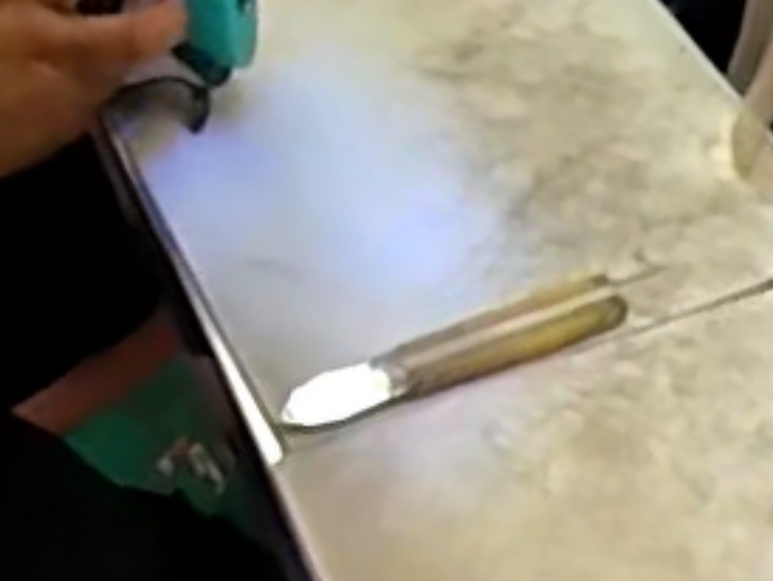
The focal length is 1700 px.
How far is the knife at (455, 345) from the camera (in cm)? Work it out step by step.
Edge pixels: (278, 425), (625, 292)
True size parallel to the image plane ≈ 16.5 cm
Apparent size = √((625 − 278)² + (425 − 292)²) = 372 px
Depth = focal length × true size ÷ apparent size = 1700 × 16.5 ÷ 372 = 75.4 cm
